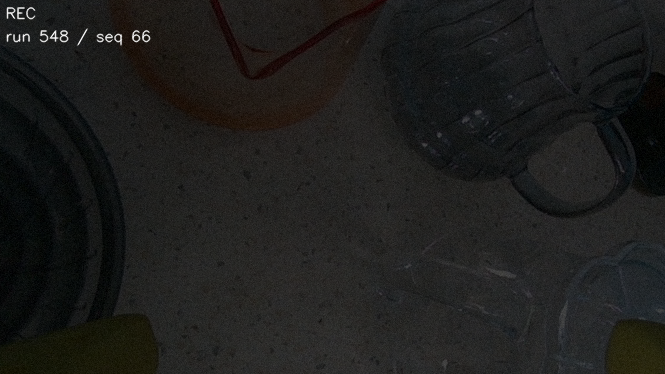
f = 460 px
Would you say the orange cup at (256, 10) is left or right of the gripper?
Left.
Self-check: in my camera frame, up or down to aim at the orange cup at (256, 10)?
Up.
